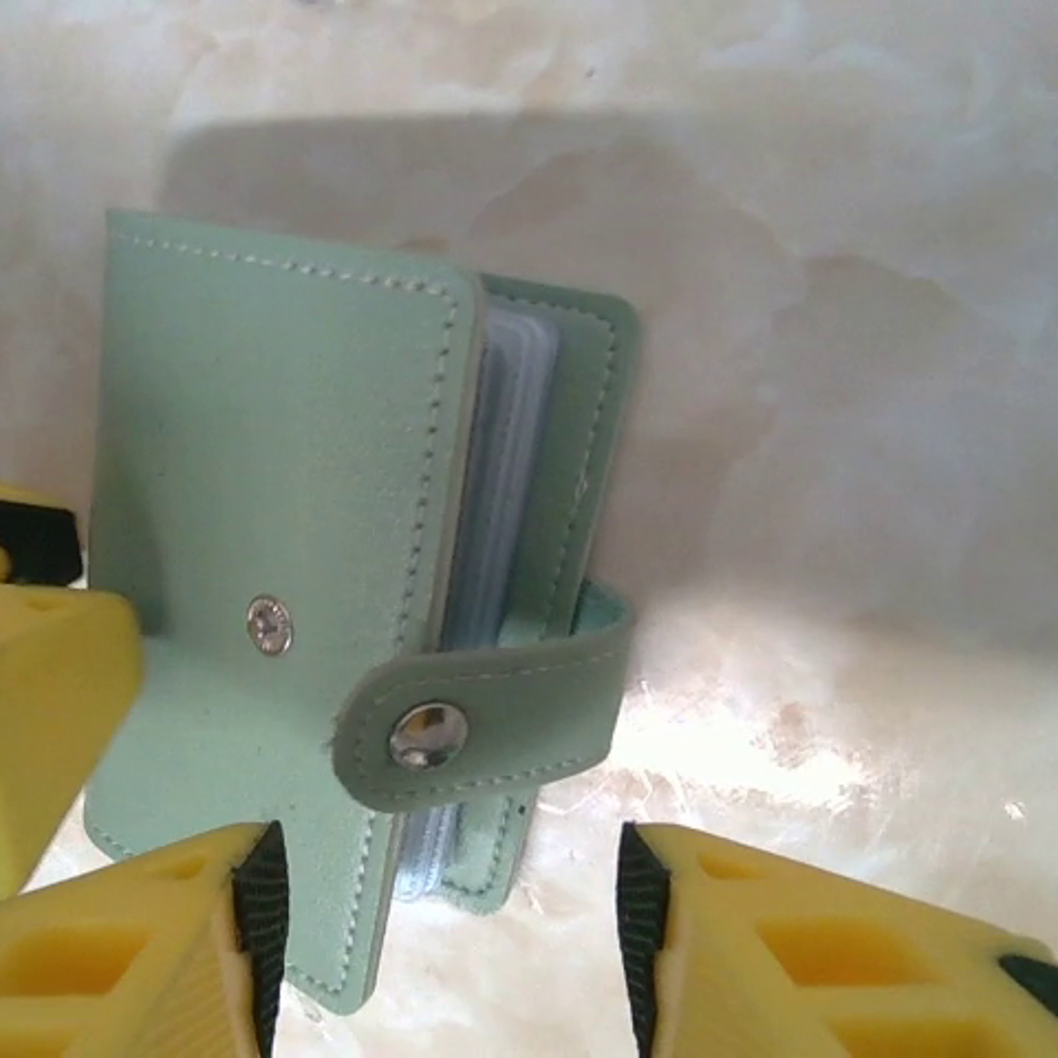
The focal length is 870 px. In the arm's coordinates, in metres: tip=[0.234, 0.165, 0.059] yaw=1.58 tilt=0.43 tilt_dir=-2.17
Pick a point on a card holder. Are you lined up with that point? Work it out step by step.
Card holder: at (287, 386)
Going straight down, the gripper lands at: (498, 796)
Error right in the picture ≈ -0.031 m
Error up in the picture ≈ 0.050 m
Picture right, in the arm's axes = (cos(yaw), sin(yaw)) = (cos(1.58), sin(1.58)) = (-0.009, 1.000)
Picture up, in the arm's axes = (-sin(yaw), cos(yaw)) = (-1.000, -0.009)
Move = error right × picture right + error up × picture up = -0.031 × (-0.009, 1.000) + 0.050 × (-1.000, -0.009) = (-0.050, -0.031) m
Goal = tip + move = (0.234, 0.165) + (-0.050, -0.031) = (0.184, 0.134) m
Distance to move = √((-0.050)² + (-0.031)²) = 0.059 m
Lined up (within 0.02 m)? 0.059 ≥ 0.02, so no
